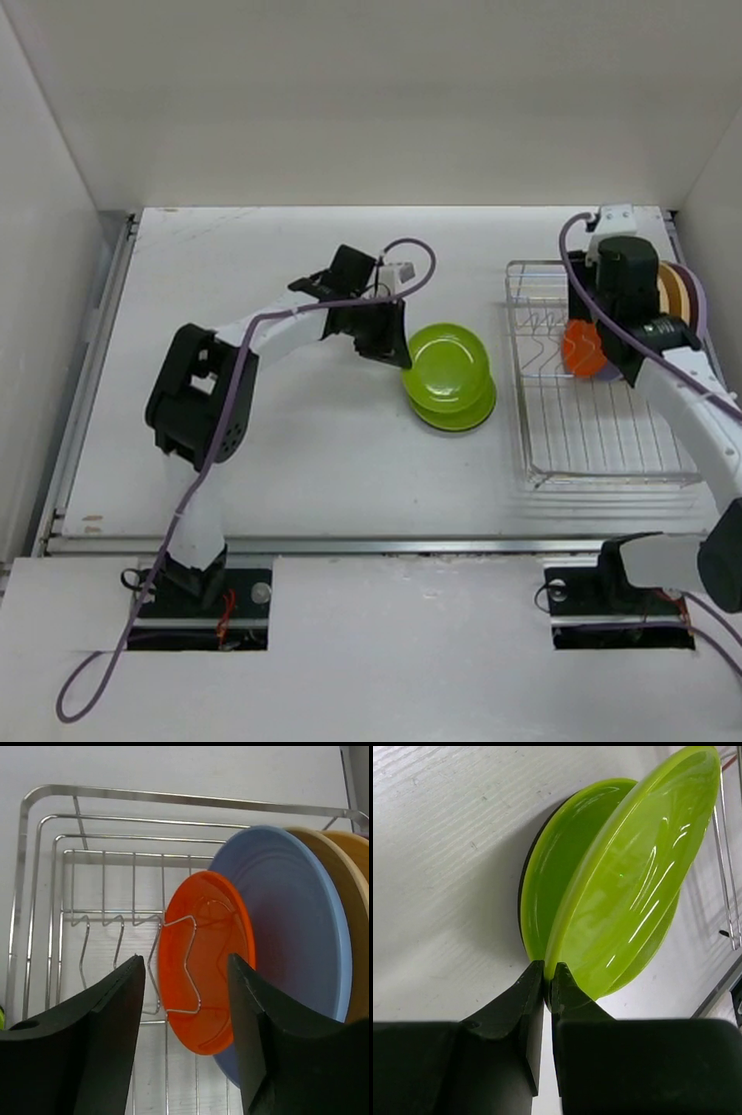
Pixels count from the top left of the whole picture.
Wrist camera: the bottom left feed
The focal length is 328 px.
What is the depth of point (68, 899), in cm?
33.9
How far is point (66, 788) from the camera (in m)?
0.254
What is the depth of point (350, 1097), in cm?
3.9
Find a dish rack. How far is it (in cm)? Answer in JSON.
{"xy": [179, 796], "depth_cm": 26.7}
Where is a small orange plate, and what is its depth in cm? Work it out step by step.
Pixel: (212, 991)
Edge pixels: (206, 870), (206, 1055)
Size in the image = 1055 - 870 = 185 px
Actual size ~ 14.2 cm
Depth = focal length * actual size / size in the image = 328 * 14.2 / 185 = 25.2 cm
